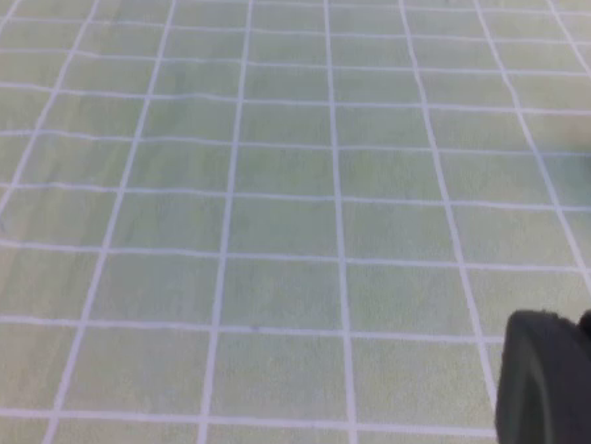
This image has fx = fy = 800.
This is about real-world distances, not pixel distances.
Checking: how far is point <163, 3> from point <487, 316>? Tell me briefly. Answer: Best guess: 11.7 inches.
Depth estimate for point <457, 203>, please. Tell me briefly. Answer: I'd estimate 13.8 inches.
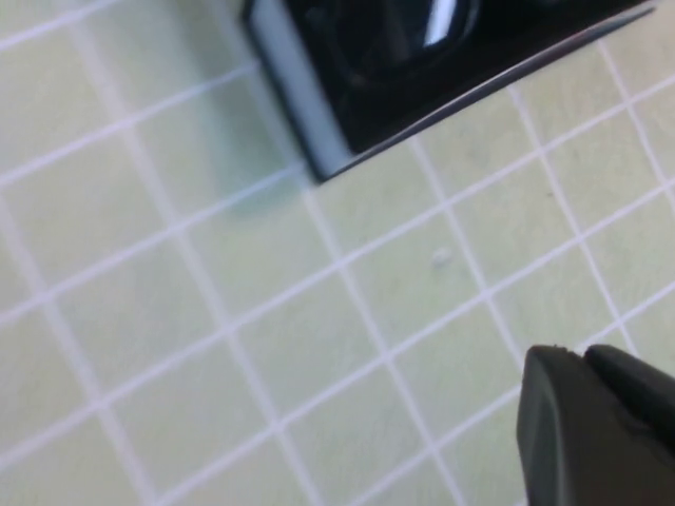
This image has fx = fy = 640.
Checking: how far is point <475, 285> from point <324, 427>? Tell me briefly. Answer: Best guess: 3.2 inches.
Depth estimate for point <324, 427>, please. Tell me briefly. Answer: I'd estimate 9.3 inches.
